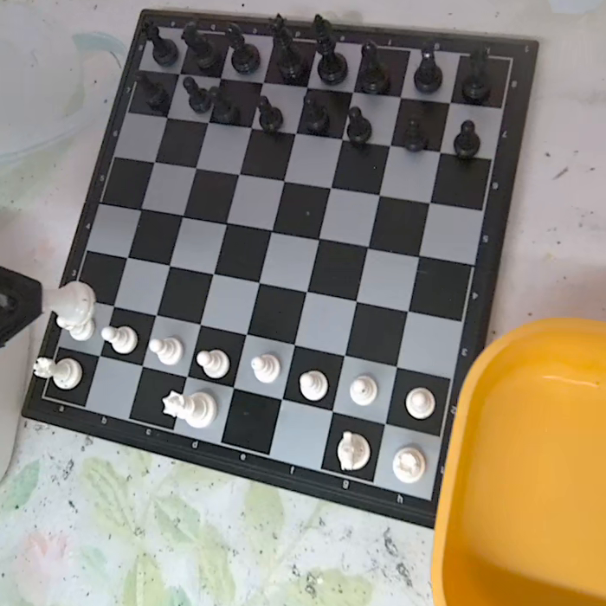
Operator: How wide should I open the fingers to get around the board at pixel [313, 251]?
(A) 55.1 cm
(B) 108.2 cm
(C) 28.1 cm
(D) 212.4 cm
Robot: (C) 28.1 cm
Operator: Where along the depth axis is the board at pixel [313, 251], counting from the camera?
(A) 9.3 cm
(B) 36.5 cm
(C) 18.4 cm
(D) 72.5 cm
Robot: (B) 36.5 cm
